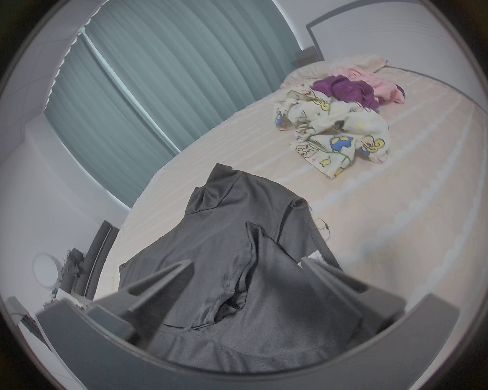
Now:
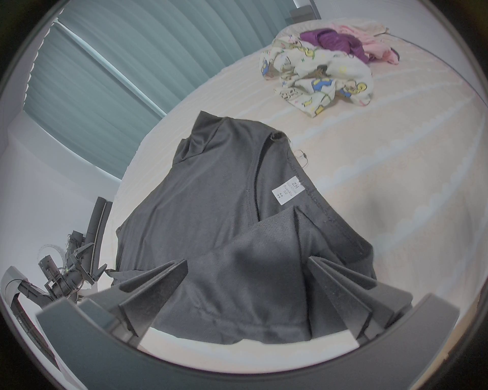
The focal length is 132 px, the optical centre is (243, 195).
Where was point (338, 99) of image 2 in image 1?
[356, 157]
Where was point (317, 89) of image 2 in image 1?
[337, 149]
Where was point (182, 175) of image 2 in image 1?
[195, 228]
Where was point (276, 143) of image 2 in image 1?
[296, 210]
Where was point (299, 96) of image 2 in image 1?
[315, 153]
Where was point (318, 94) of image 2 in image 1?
[337, 155]
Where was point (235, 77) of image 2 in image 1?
[248, 124]
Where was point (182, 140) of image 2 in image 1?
[196, 189]
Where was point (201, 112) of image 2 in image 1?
[217, 164]
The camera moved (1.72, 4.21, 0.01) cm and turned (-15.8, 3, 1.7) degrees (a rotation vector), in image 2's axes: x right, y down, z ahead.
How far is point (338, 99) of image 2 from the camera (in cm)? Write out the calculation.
Match in image 1: (356, 157)
Lens distortion: too large to triangulate
Depth by eye ≈ 15.5 cm
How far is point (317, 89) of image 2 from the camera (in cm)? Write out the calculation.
Match in image 1: (337, 149)
Lens distortion: too large to triangulate
Depth by eye ≈ 14.8 cm
